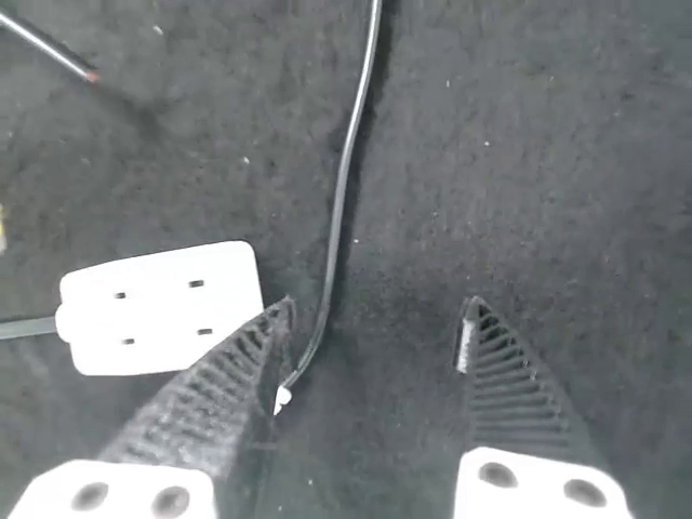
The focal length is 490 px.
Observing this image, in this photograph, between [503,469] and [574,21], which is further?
[574,21]

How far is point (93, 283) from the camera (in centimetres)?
13.7

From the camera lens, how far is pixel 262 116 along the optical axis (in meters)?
0.138

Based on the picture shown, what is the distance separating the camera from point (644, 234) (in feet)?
0.405

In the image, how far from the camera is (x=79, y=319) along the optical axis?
0.138 m

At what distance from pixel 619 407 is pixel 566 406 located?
43 mm

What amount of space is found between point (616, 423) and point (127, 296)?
13.3 centimetres

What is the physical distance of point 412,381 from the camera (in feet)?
0.439

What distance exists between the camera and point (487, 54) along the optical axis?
0.129 metres

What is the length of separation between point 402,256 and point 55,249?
0.105 metres

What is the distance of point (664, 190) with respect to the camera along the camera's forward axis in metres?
0.122

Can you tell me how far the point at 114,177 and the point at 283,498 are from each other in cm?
10.5

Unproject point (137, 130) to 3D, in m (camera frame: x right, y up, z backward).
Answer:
(-0.059, 0.036, -0.145)

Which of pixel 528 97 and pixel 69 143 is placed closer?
pixel 528 97

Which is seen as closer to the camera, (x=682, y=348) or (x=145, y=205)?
(x=682, y=348)

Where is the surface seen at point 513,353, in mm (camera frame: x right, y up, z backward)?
(38, -22, -107)

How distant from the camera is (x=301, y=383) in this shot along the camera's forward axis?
0.139 m

